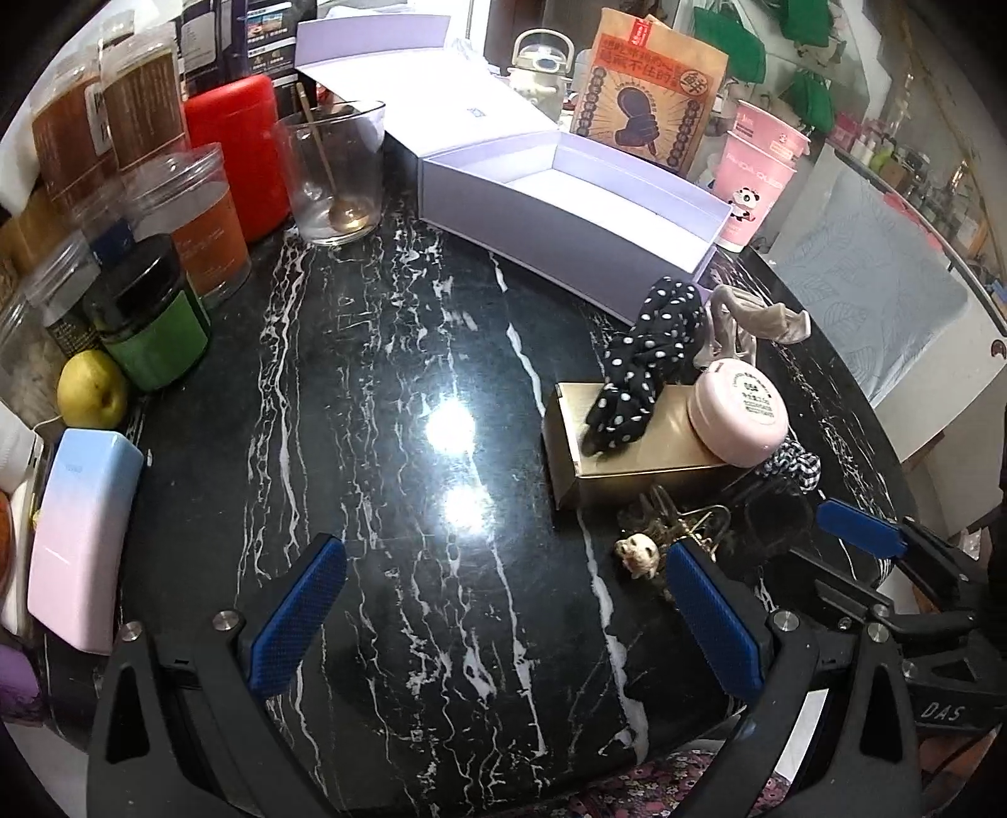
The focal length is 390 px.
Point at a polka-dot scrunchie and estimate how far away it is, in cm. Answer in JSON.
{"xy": [645, 359], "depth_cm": 13.7}
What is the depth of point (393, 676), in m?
0.13
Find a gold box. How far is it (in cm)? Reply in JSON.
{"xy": [669, 455], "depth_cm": 15.1}
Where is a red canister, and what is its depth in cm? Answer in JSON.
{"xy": [250, 166], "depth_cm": 21.0}
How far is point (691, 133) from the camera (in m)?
0.32
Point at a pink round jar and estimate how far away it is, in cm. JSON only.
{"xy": [736, 407], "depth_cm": 14.0}
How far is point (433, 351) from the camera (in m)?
0.22
